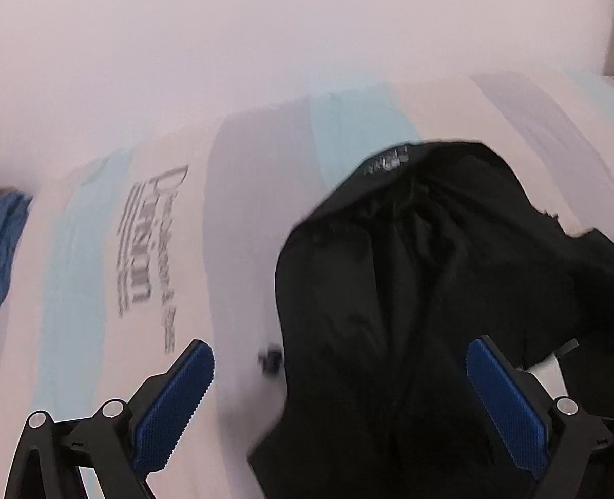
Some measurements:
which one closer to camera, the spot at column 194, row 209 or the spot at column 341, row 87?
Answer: the spot at column 194, row 209
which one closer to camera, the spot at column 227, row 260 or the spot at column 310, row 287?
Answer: the spot at column 310, row 287
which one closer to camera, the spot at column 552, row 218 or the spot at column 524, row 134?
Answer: the spot at column 552, row 218
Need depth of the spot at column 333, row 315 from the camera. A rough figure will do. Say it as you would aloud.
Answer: two hundred twenty-four millimetres
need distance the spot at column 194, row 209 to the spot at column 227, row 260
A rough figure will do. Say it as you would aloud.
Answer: ninety-three millimetres
